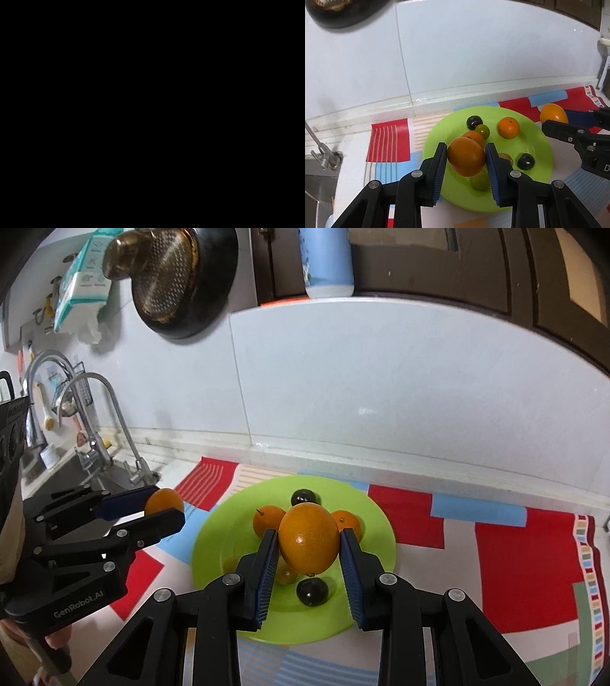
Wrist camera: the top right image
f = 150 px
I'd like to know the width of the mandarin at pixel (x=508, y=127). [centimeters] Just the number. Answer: 4.1
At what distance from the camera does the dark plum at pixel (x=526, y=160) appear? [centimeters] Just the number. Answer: 19.7
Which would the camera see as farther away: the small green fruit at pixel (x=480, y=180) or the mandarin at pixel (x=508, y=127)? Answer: mandarin
